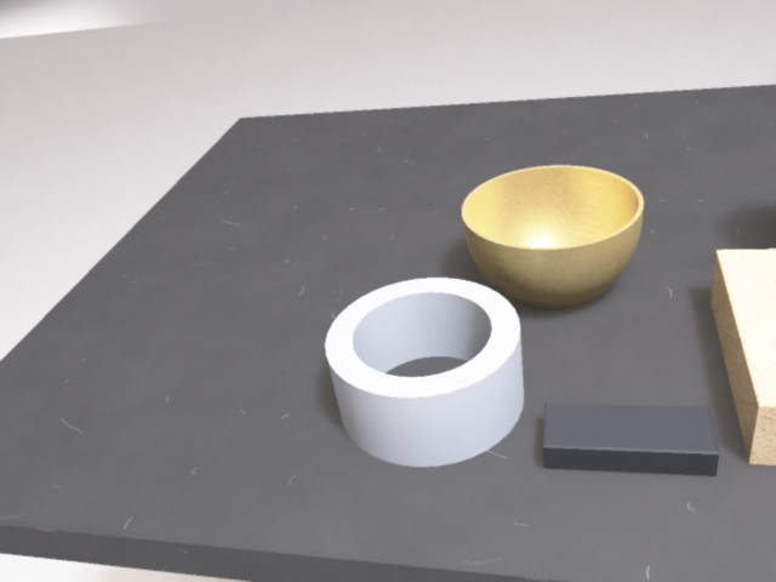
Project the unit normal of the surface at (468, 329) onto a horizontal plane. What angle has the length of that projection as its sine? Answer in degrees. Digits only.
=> 90
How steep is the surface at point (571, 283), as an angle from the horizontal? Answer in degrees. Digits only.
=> 75
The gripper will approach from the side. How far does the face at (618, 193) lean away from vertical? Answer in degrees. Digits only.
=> 3
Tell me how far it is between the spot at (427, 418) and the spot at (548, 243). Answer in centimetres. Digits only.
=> 21
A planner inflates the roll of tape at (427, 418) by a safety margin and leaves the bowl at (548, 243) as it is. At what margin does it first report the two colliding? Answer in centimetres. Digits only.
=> 3
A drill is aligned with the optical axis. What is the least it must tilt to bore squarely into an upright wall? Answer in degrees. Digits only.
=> 33
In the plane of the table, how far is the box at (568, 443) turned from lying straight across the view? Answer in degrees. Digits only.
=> 11
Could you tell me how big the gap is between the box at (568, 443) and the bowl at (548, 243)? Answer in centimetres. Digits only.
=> 8
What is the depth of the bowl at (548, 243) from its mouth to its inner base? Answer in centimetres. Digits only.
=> 6
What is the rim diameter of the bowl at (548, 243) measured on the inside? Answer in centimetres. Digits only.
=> 11
